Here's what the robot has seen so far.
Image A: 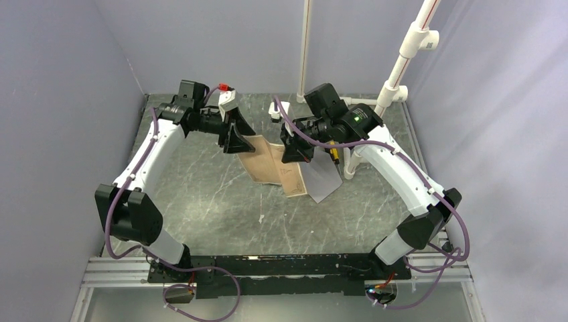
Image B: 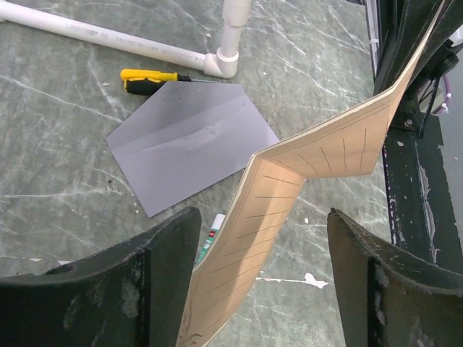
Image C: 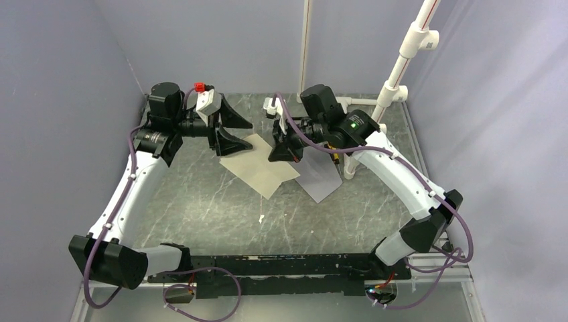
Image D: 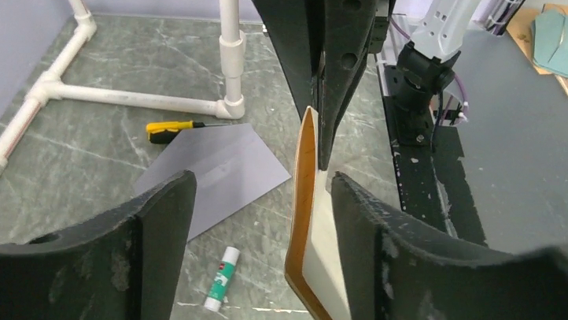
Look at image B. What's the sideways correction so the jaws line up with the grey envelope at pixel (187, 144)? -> 122 millimeters left
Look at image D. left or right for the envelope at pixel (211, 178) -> left
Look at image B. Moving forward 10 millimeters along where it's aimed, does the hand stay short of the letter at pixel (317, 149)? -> yes
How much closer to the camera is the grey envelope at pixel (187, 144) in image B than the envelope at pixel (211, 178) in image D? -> 101 millimeters
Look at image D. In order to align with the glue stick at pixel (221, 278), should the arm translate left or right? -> left
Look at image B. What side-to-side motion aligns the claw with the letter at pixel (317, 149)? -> 26 millimeters right
